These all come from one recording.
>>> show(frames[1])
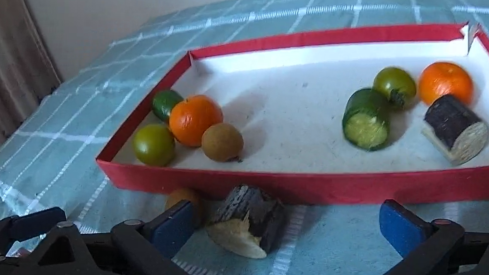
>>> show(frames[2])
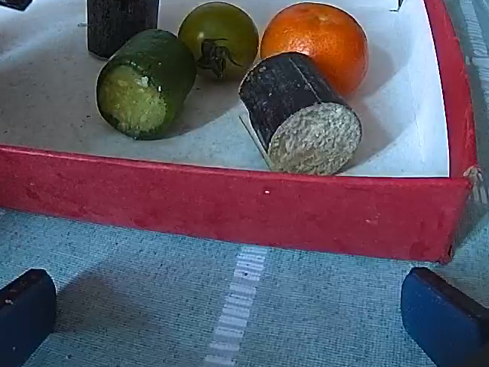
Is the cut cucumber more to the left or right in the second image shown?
left
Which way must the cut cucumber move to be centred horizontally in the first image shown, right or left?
left
